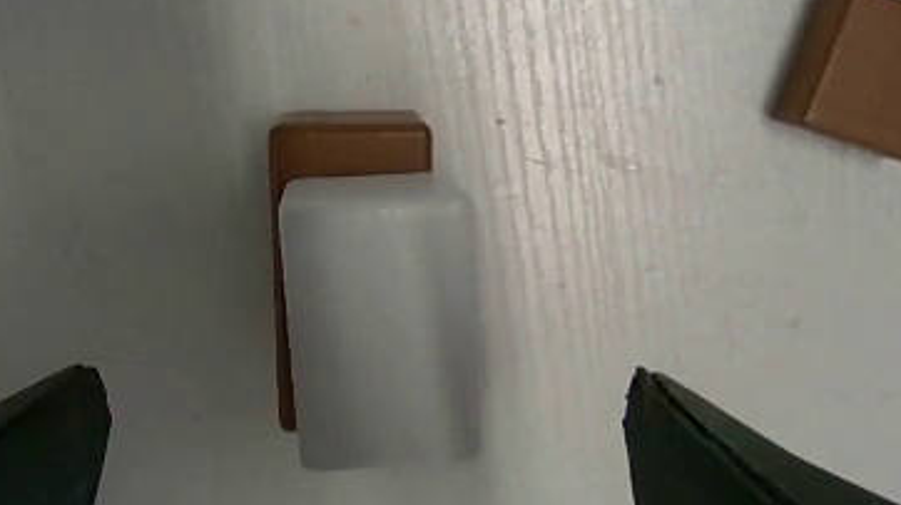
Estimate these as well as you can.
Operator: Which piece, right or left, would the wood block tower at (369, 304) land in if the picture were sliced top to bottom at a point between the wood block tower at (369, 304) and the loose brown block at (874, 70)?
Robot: left
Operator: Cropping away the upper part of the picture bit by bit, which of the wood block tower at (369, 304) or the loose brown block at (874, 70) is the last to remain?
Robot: the wood block tower
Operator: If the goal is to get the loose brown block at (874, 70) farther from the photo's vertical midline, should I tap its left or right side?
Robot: left
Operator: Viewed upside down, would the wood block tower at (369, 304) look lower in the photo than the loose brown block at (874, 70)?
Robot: no
